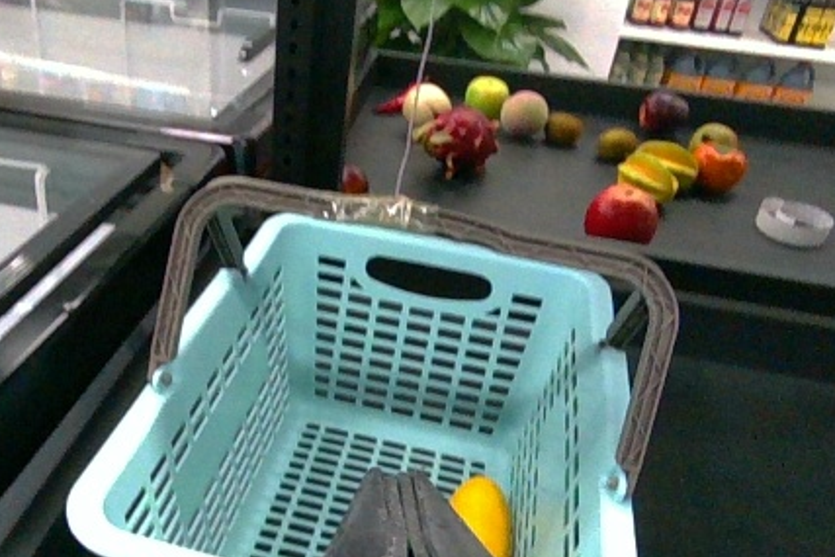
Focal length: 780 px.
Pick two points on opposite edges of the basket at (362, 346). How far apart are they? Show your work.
Real span ≈ 28.7 cm
Opposite edges: (116, 429), (628, 482)
Span in pixels = √((628 - 116)² + (482 - 429)²) = 515 px
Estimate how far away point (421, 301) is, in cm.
67.0
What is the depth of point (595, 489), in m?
0.447
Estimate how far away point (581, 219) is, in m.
1.181
